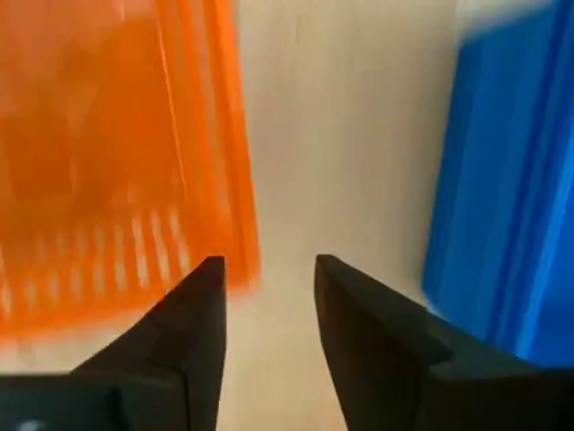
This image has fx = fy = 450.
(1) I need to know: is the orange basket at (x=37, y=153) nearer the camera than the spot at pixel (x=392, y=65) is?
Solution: Yes.
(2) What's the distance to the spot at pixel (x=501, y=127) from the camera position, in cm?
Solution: 17.6 cm.
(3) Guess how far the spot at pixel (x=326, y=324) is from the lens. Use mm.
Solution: 95 mm.
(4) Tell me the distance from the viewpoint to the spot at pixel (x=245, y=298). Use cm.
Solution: 20.2 cm.
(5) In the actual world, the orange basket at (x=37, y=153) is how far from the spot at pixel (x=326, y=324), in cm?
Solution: 12.5 cm.
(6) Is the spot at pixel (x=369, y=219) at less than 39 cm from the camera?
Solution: Yes.
